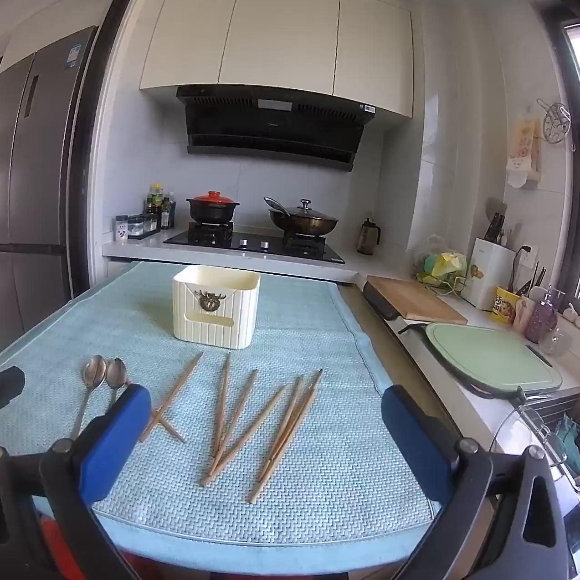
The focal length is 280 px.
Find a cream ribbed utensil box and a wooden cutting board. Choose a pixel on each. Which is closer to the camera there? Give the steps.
Cream ribbed utensil box: at (214, 301), depth ≈ 51.3 cm
Wooden cutting board: at (412, 299), depth ≈ 72.4 cm
Depths: 51.3 < 72.4
Closer to the camera: cream ribbed utensil box
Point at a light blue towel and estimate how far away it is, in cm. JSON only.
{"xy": [343, 502], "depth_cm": 25.8}
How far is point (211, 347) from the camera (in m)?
0.549
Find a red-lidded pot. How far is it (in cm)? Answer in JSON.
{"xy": [212, 208], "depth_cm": 119.3}
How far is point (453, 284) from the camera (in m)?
0.901
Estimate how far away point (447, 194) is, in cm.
96.2
